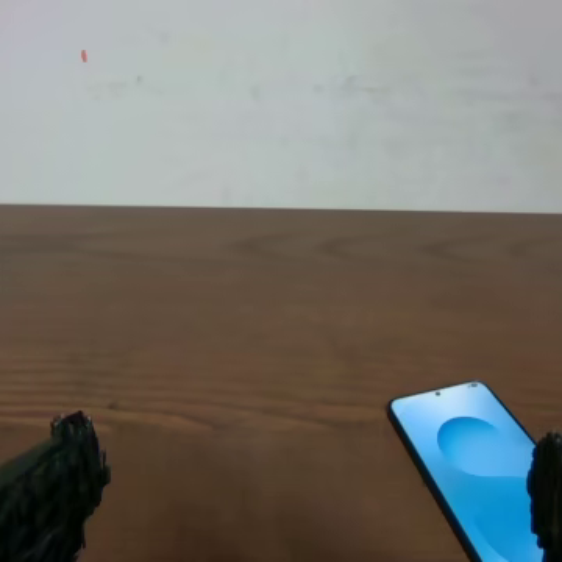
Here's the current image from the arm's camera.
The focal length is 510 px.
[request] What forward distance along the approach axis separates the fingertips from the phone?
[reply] 160 mm
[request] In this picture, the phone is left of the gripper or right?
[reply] right
